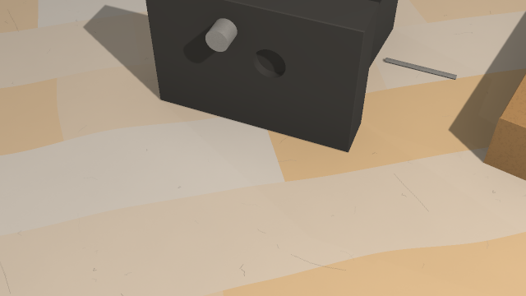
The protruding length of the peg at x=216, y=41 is 1.2 centimetres.
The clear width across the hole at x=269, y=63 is 1.8 centimetres.
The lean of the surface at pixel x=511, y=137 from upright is 0 degrees.
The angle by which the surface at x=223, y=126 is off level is 0 degrees.
